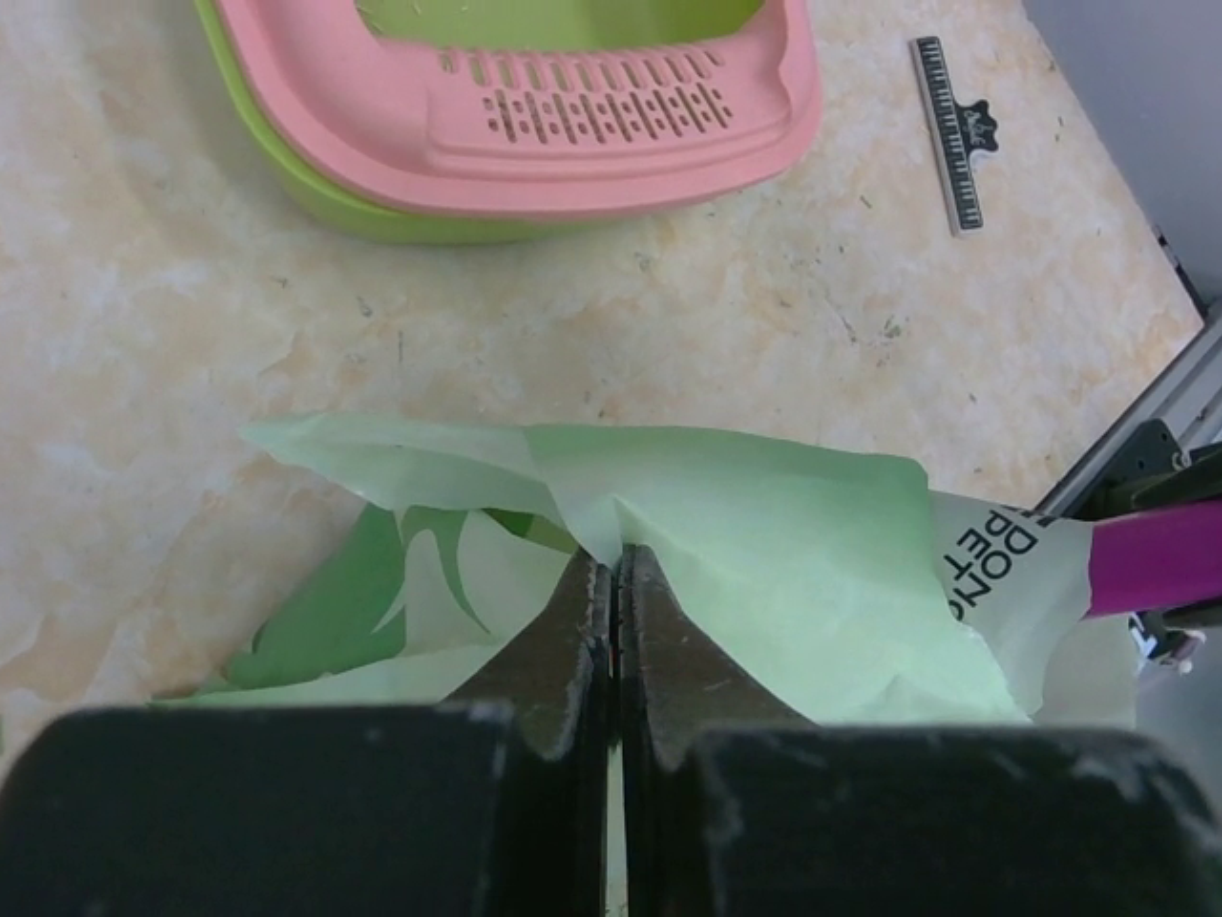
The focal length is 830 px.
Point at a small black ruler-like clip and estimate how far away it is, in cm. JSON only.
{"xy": [951, 134], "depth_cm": 57.4}
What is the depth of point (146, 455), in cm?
33.4
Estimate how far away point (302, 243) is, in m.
0.378
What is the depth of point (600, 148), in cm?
33.6
